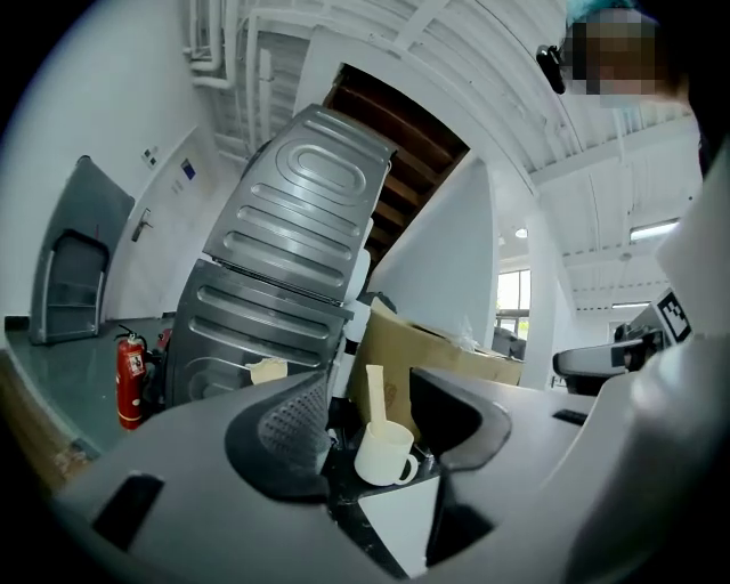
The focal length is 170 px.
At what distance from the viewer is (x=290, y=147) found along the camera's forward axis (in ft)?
1.637

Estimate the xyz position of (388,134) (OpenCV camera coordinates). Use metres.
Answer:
(0.187, -1.363, 1.194)

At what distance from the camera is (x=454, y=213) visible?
135.2 centimetres

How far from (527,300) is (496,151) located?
3401mm

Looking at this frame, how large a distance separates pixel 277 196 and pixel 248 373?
0.554 metres

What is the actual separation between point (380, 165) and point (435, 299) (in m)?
0.987

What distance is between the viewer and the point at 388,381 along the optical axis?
0.535 meters

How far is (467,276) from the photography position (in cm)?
107.5

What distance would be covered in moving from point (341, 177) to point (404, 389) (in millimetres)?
766

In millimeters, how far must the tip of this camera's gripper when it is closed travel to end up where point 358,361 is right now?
743

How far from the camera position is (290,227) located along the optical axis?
498mm

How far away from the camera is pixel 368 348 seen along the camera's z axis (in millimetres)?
717

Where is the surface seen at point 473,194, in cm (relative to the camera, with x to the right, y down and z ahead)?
(90.1, -80.4, 120.6)

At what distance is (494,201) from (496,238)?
35.4 cm

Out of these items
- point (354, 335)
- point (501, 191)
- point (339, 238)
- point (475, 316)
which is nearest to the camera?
point (339, 238)

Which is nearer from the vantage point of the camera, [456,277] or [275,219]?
[275,219]

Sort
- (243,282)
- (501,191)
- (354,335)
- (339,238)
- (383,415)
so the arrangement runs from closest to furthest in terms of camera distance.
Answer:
1. (383,415)
2. (243,282)
3. (339,238)
4. (354,335)
5. (501,191)

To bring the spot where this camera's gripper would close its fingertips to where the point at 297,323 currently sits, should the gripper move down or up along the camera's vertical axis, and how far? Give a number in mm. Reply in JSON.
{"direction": "down", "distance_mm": 48}

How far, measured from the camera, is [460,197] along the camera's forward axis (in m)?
1.340

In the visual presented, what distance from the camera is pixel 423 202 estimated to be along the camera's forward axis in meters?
1.608

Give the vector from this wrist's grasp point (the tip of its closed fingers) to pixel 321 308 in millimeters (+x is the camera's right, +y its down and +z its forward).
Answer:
(-151, 6, 413)

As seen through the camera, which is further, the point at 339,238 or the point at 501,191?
the point at 501,191

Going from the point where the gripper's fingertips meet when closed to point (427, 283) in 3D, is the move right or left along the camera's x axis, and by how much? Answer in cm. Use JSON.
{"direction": "right", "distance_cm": 50.2}

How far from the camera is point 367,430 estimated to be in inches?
9.64

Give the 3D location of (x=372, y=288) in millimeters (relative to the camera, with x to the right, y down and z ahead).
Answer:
(74, -22, 2329)

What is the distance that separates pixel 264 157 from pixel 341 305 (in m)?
0.593

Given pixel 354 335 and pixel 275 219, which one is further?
pixel 354 335
